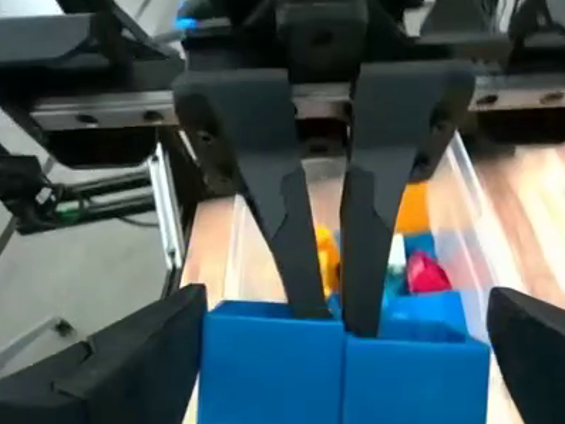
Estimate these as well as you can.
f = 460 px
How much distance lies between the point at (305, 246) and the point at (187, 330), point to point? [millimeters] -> 35 mm
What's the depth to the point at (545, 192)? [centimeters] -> 49.0 cm
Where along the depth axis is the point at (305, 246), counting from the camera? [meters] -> 0.113 m
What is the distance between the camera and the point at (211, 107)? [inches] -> 4.6 in
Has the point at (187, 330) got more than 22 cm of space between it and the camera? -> No
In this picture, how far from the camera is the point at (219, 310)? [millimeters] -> 105 mm
